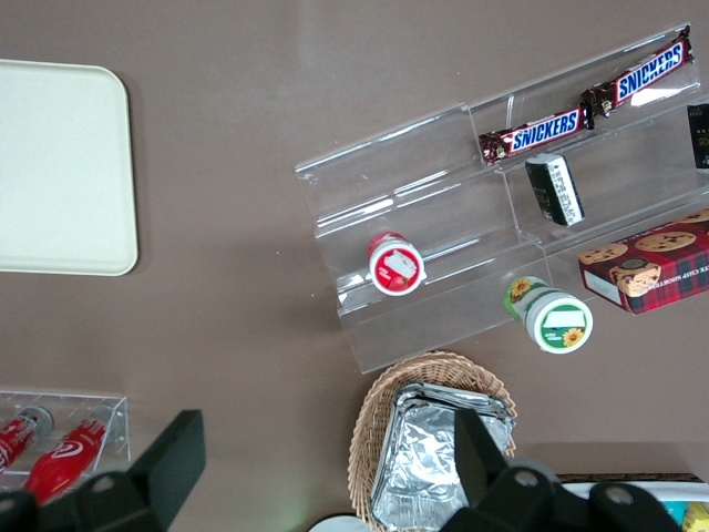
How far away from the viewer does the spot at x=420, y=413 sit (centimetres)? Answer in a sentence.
Looking through the camera, the spot at x=420, y=413 is about 56.3 cm away.
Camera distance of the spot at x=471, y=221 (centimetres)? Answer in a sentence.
The camera is separated from the spot at x=471, y=221 by 58.6 cm.
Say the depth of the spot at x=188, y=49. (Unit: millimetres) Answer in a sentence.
From where the picture was taken, the spot at x=188, y=49 is about 523 mm away.
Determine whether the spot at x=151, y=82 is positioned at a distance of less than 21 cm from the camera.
Nope.
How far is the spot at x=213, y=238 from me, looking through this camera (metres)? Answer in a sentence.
The estimated depth of the spot at x=213, y=238 from the camera is 0.582 m.
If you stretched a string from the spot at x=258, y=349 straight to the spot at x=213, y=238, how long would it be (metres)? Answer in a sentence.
The direct distance between the spot at x=258, y=349 and the spot at x=213, y=238 works out to 0.168 m.
